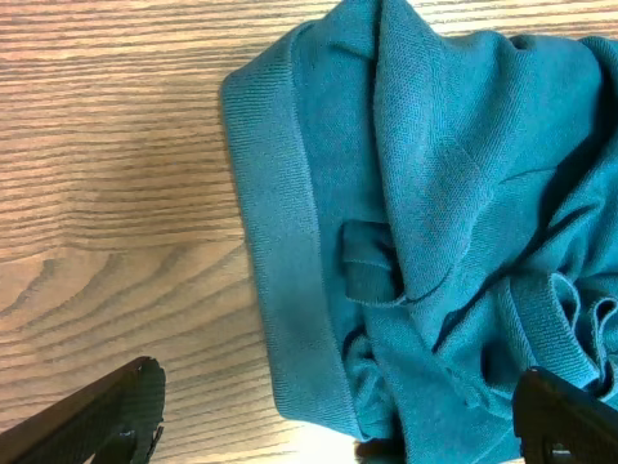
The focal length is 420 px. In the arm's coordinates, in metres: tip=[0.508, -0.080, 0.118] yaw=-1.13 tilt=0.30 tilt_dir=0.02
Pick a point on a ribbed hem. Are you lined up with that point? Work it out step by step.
Ribbed hem: at (303, 258)
Spot straight below the gripper: (312, 261)
Offset right in the image ≈ -0.005 m
Offset up in the image ≈ 0.001 m
Image right, in the arm's axes = (cos(yaw), sin(yaw)) = (cos(-1.13), sin(-1.13)) = (0.427, -0.904)
Image up, in the arm's axes = (-sin(yaw), cos(yaw)) = (0.904, 0.427)
Move = offset right * image right + offset up * image up = -0.005 * (0.427, -0.904) + 0.001 * (0.904, 0.427) = (-0.001, 0.005) m
Target = tip + move = (0.508, -0.080) + (-0.001, 0.005) = (0.507, -0.075) m
Length of the move = sqrt((-0.001)^2 + 0.005^2) = 0.005 m
Lined up (within 0.02 m)? 0.005 < 0.02, so yes
